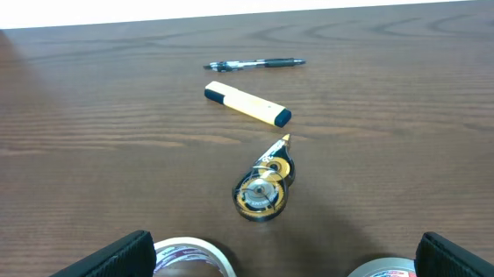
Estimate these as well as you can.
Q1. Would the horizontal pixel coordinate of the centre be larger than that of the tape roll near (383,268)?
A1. no

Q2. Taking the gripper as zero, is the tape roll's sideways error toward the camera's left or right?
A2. right

